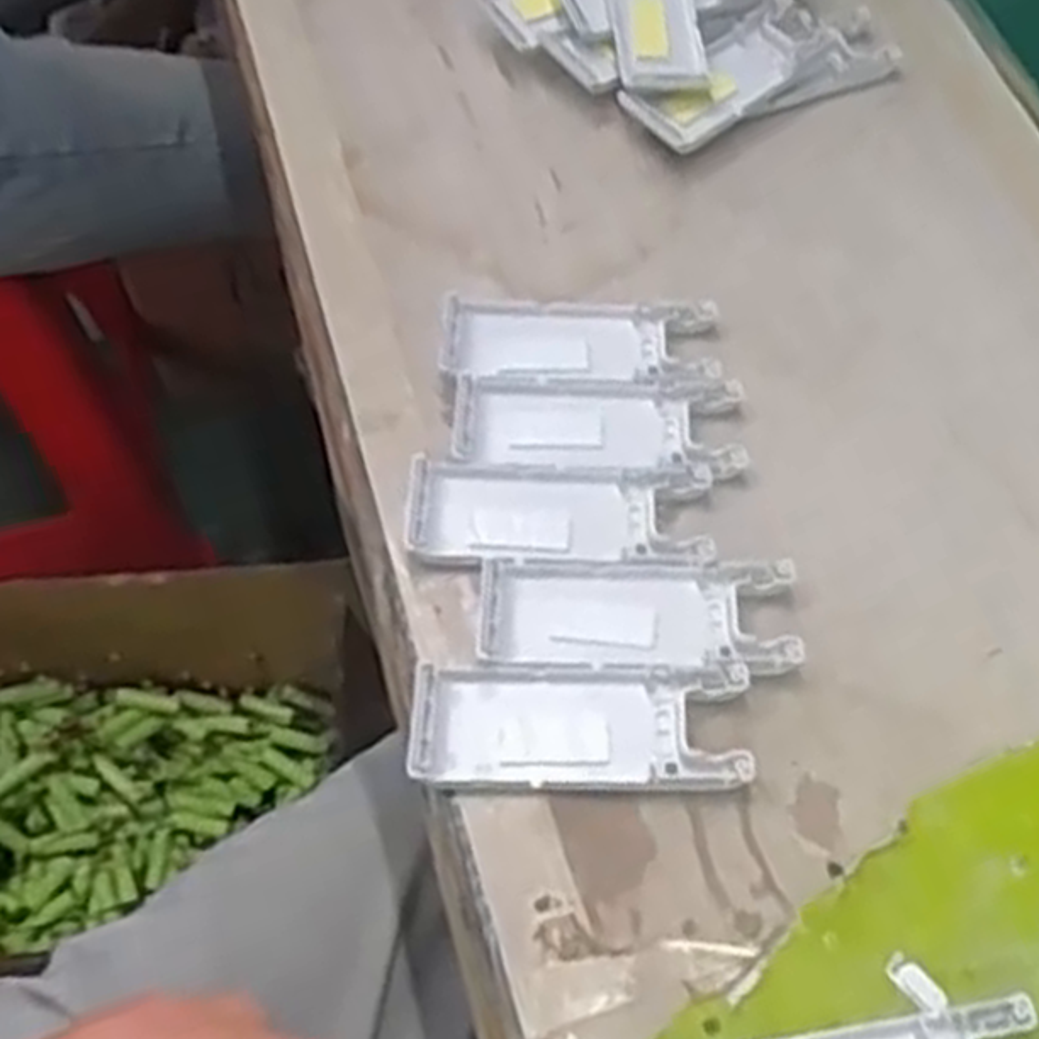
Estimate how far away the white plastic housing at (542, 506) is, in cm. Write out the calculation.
Edge pixels: (406, 531), (715, 547)
Physical size ≈ 10.9 cm
Size in the image = √((715 − 406)² + (547 − 531)²) = 309 px
Focal length ≈ 1350 px
Depth = focal length × physical size ÷ size in the image = 1350 × 10.9 ÷ 309 = 47.6 cm
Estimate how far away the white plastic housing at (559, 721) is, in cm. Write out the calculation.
Edge pixels: (406, 747), (753, 756)
Physical size ≈ 11.0 cm
Size in the image = √((753 − 406)² + (756 − 747)²) = 347 px
Depth = focal length × physical size ÷ size in the image = 1350 × 11.0 ÷ 347 = 42.8 cm
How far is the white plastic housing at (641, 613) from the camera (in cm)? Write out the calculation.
Edge pixels: (478, 643), (804, 645)
Physical size ≈ 10.9 cm
Size in the image = √((804 − 478)² + (645 − 643)²) = 326 px
Depth = focal length × physical size ÷ size in the image = 1350 × 10.9 ÷ 326 = 45.1 cm
